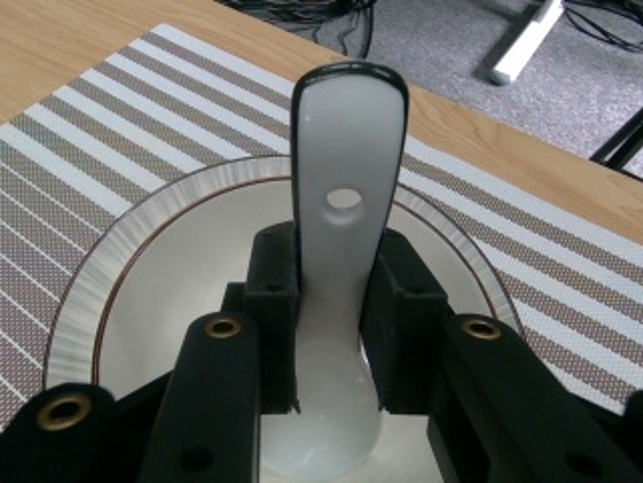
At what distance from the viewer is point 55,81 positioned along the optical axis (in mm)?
277

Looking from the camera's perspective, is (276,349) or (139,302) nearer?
(276,349)

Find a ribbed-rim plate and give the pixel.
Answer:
(91, 288)

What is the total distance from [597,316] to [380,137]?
19.7 cm

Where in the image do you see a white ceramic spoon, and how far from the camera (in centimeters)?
(346, 151), 8.0 centimeters

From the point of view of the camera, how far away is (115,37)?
309mm

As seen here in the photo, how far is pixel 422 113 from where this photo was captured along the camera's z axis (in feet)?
0.966

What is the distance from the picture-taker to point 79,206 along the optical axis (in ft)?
0.738

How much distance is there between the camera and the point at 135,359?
119 mm

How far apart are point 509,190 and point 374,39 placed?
4.304 ft

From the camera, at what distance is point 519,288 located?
0.746 feet

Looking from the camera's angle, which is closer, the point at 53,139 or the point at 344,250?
the point at 344,250

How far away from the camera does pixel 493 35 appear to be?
1.477 meters

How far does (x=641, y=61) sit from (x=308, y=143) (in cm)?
179.4

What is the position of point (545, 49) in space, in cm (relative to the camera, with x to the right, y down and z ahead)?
(71.1, -61.3, 145.4)

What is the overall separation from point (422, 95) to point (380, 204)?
0.805ft

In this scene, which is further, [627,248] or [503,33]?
[503,33]

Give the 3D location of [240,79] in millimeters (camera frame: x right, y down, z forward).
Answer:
(-56, -111, 295)

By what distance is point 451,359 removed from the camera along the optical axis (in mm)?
72
